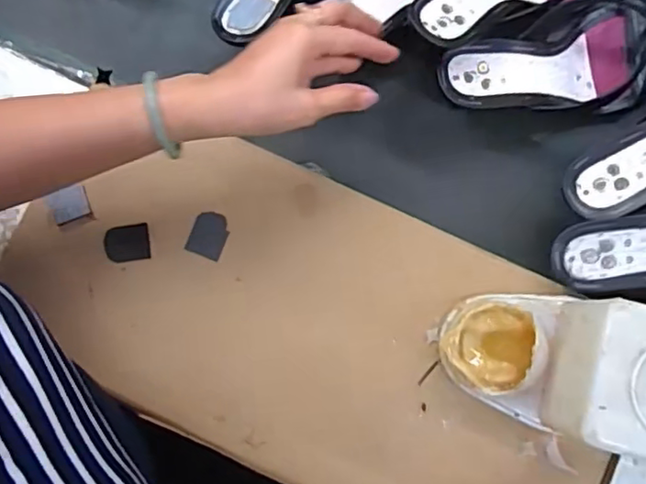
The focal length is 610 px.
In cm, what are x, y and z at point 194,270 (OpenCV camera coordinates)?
(-10.9, 2.4, 50.5)

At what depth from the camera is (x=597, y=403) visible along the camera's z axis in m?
0.396

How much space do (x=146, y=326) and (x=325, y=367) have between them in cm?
15.3

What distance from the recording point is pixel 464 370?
18.37 inches

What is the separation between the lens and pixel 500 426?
19.50 inches

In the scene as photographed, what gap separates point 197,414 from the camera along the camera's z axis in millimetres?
495

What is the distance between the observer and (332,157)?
0.568m

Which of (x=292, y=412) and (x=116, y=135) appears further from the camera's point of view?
(x=292, y=412)

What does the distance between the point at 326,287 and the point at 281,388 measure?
91 millimetres

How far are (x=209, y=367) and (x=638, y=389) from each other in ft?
1.019

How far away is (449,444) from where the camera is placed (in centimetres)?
49.7

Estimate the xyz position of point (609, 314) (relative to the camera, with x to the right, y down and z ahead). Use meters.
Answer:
(0.185, 0.047, 0.406)

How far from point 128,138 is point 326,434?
11.07 inches

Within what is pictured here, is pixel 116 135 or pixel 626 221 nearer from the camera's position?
pixel 116 135

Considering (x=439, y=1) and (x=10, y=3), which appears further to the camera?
(x=10, y=3)

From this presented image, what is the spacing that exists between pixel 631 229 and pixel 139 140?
1.229 feet

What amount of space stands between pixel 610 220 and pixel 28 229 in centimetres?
47.2

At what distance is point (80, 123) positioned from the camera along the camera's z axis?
1.267 ft

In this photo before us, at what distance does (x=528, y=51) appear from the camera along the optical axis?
517 mm

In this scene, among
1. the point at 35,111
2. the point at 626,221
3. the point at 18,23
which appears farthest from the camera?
the point at 18,23

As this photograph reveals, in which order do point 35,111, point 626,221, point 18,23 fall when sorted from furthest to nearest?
1. point 18,23
2. point 626,221
3. point 35,111

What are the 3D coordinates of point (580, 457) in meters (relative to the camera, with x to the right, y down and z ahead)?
(0.202, 0.170, 0.492)

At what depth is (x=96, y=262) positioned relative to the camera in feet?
1.641
